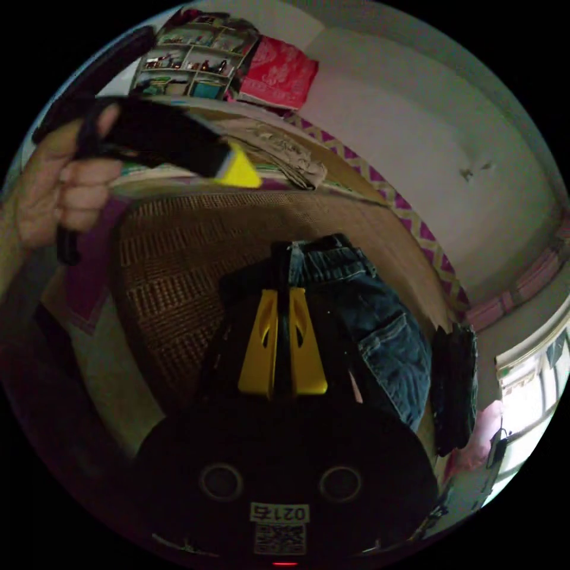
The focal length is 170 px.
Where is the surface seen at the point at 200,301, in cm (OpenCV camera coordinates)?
(-13.2, 1.8, 23.4)

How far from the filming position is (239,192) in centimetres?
39.9

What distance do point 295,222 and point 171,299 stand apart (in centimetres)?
37.3

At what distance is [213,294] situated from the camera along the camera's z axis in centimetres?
25.1

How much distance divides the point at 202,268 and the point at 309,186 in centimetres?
55.2

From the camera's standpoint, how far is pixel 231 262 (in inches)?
11.58

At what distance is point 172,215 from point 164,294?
0.565 feet

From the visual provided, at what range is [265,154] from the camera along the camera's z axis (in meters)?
0.563

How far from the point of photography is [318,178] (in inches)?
25.44

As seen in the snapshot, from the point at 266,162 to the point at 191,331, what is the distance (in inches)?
25.54

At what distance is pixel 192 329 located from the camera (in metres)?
0.211

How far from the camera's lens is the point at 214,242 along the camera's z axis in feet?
0.961

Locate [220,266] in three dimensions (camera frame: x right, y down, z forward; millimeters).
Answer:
(-118, -41, 279)

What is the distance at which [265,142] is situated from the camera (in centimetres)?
60.5

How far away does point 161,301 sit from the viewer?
0.203 meters

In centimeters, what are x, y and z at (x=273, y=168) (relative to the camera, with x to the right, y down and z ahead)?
(-5.5, -46.6, 54.6)
